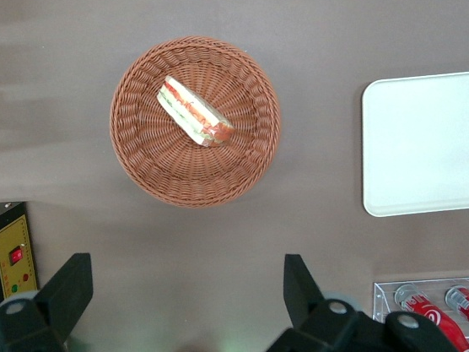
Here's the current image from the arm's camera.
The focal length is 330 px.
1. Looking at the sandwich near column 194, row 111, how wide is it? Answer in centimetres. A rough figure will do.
5 cm
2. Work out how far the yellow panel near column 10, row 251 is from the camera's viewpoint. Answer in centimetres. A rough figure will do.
59 cm
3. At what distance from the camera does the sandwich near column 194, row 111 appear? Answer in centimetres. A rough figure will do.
51 cm
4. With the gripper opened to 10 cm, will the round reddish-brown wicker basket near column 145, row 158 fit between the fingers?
No
